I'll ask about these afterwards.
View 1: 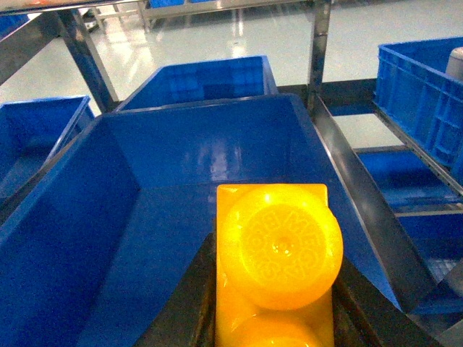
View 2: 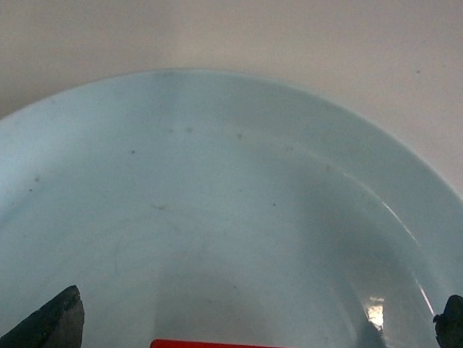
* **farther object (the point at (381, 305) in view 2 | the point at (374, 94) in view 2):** point at (374, 94) in view 2
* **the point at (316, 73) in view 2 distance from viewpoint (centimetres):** 16.4
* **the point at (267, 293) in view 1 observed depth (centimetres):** 6.3
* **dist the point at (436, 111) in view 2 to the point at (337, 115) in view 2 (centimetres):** 5.2
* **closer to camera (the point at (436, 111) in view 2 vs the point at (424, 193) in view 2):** point at (424, 193) in view 2
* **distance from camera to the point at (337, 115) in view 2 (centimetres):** 12.7
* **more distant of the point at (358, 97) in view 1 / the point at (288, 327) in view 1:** point at (358, 97) in view 1
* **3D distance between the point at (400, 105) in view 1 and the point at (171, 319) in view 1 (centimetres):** 83.6
